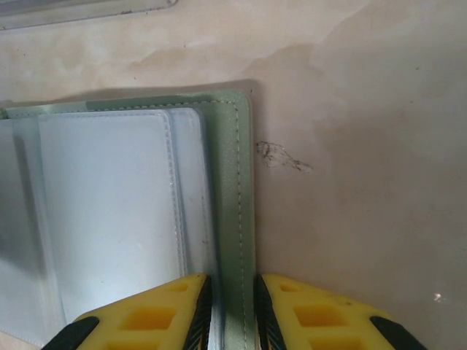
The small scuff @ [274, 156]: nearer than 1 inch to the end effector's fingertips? Nope.
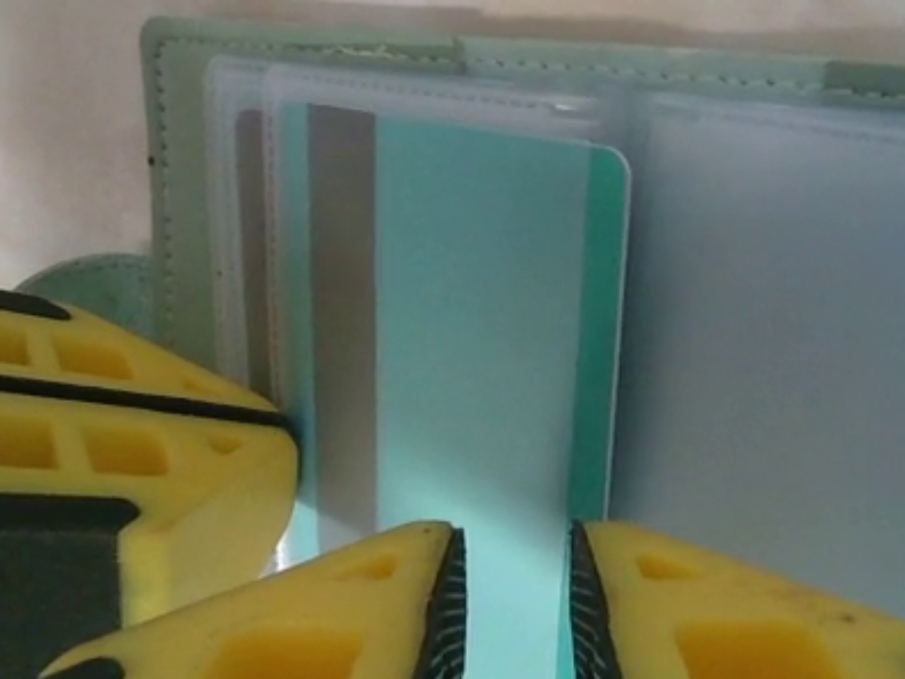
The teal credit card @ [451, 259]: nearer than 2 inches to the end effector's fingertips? Yep.
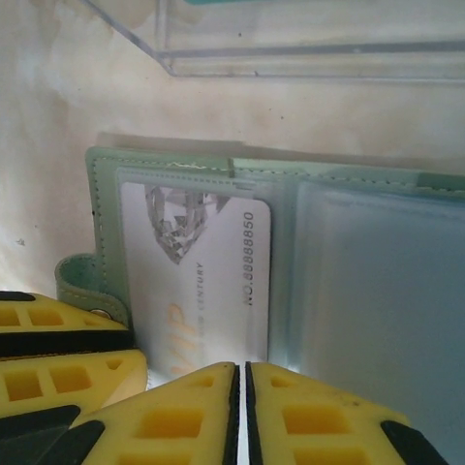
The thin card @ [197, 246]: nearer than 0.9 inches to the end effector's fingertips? Nope.
